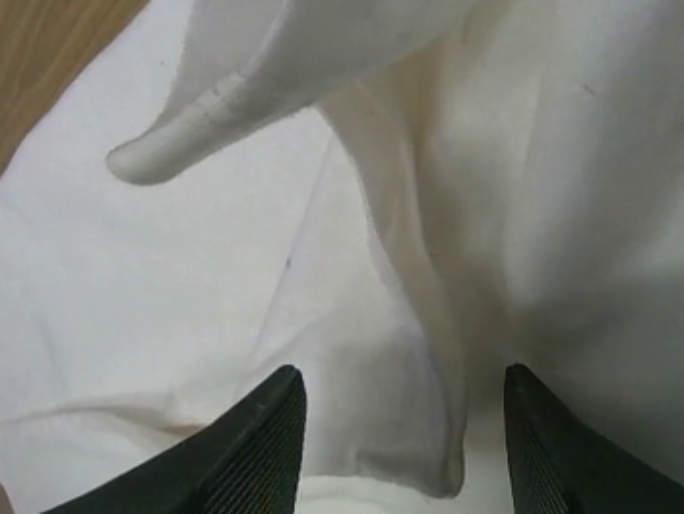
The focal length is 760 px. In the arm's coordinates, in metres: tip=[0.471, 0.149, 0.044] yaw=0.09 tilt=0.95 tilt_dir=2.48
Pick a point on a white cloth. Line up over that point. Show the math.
White cloth: at (679, 90)
Where the gripper would land: (479, 353)
Error right in the picture ~ 0.045 m
Error up in the picture ~ 0.056 m
Picture right, in the arm's axes = (cos(yaw), sin(yaw)) = (cos(0.09), sin(0.09)) = (0.996, 0.090)
Picture up, in the arm's axes = (-sin(yaw), cos(yaw)) = (-0.090, 0.996)
Move = error right * picture right + error up * picture up = 0.045 * (0.996, 0.090) + 0.056 * (-0.090, 0.996) = (0.040, 0.060) m
New position = tip + move = (0.471, 0.149) + (0.040, 0.060) = (0.511, 0.209) m
Distance to move = sqrt(0.040**2 + 0.060**2) = 0.072 m
Lined up before moving (within 0.02 m)? 0.072 >= 0.02, so no
